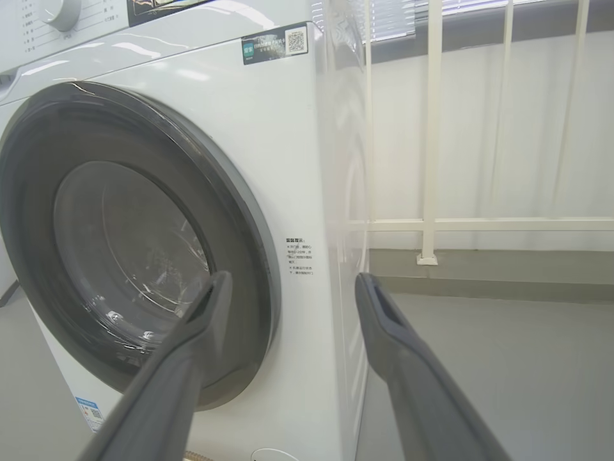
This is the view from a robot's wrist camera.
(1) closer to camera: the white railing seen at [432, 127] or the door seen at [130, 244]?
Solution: The door
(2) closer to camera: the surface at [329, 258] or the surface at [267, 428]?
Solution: The surface at [329, 258]
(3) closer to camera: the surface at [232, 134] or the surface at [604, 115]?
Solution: The surface at [232, 134]
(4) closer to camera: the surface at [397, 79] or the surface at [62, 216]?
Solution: The surface at [62, 216]
